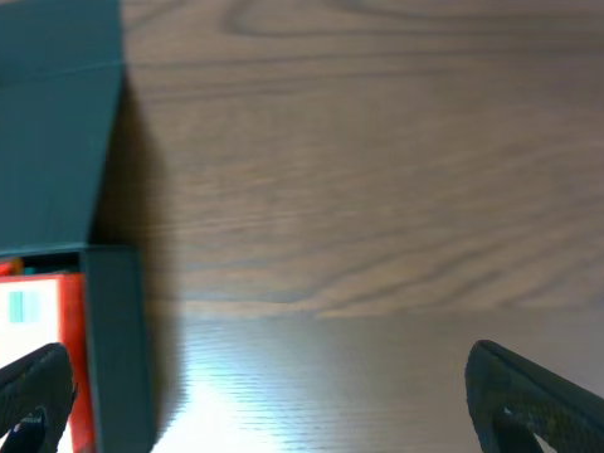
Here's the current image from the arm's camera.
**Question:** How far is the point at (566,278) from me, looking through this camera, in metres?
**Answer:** 0.330 m.

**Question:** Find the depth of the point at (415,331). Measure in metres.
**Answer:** 0.335 m.

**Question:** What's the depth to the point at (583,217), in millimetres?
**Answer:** 330 mm.

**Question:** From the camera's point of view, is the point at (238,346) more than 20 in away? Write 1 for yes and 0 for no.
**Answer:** 0

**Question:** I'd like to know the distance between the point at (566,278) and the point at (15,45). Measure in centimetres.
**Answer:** 51.7 cm.

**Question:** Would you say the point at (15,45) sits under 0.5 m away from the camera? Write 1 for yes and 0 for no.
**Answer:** 1

